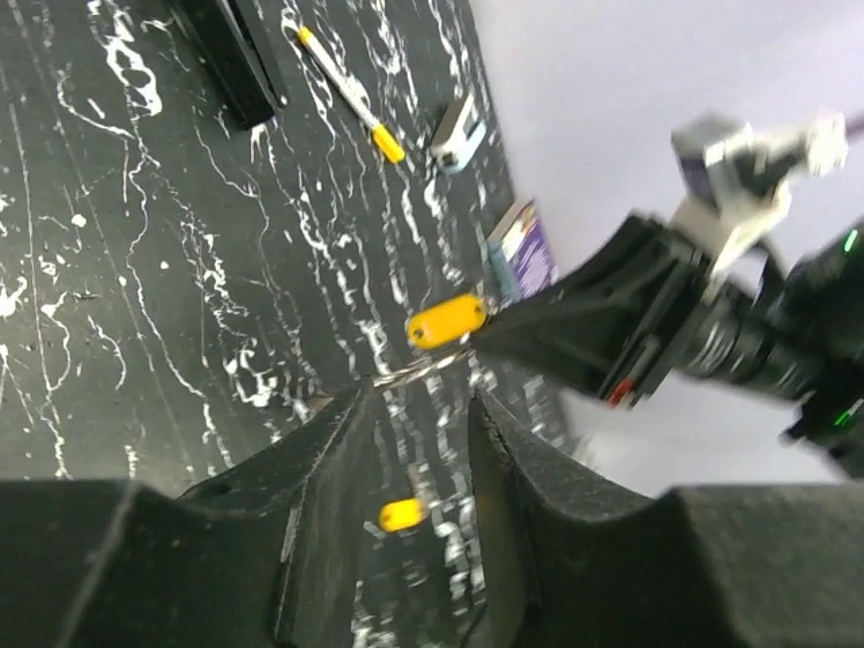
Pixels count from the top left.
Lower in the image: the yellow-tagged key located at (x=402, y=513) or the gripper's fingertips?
The yellow-tagged key located at (x=402, y=513) is lower in the image.
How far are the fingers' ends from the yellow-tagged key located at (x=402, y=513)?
34 cm from the fingertips.
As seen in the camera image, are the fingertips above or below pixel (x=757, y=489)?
The fingertips appear above pixel (x=757, y=489) in the camera image.
